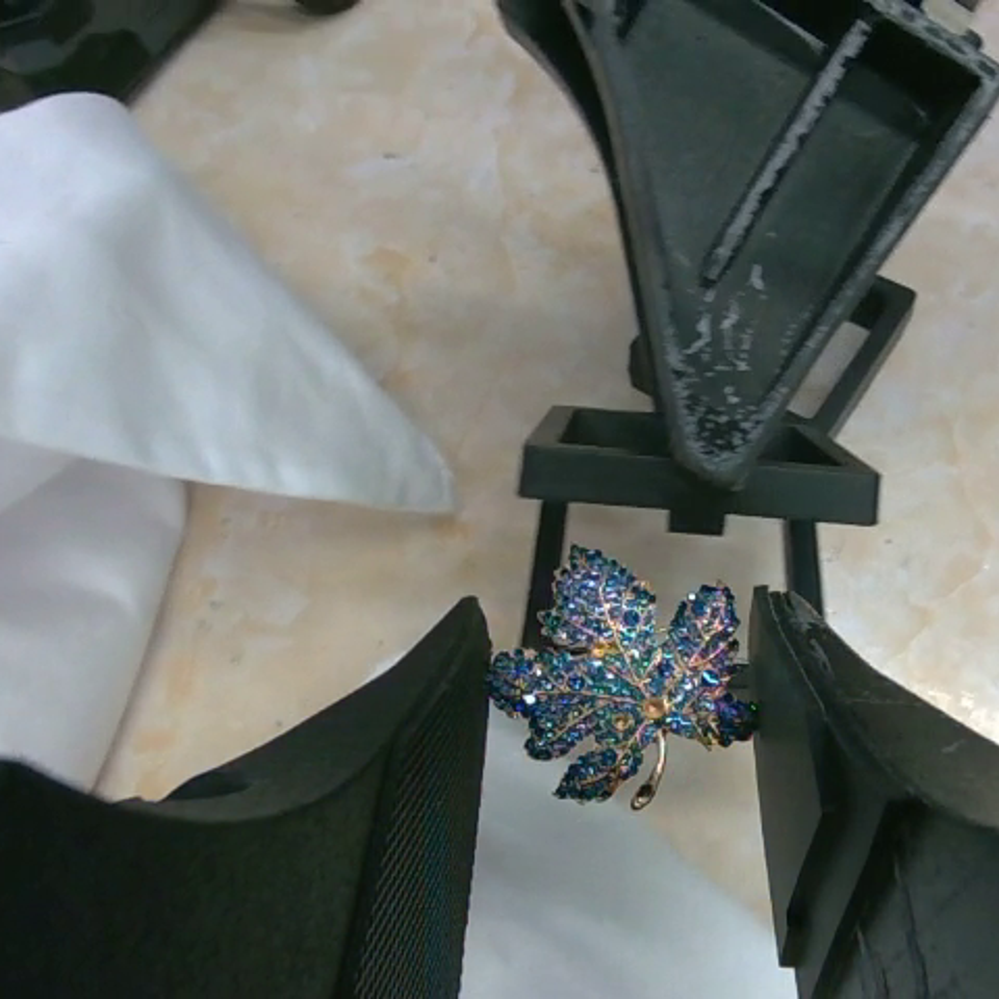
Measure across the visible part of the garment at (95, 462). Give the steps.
Actual size: about 19.4 cm
Edge pixels: (95, 96), (95, 775)
Size in pixels = 775 - 96 = 679 px
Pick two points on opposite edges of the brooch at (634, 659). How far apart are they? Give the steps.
Actual size: about 3.8 cm
Edge pixels: (528, 730), (731, 596)
Size in pixels = sqrt((731 - 528)^2 + (730 - 596)^2) = 243 px
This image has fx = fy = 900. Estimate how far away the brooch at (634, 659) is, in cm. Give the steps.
Depth = focal length * actual size / size in pixels = 900 * 3.8 / 243 = 14.1 cm
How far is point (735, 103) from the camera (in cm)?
15.2
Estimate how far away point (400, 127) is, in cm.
36.7
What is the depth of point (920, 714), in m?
0.098
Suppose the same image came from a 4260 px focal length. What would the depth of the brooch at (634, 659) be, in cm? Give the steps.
Depth = focal length * actual size / size in pixels = 4260 * 3.8 / 243 = 66.6 cm
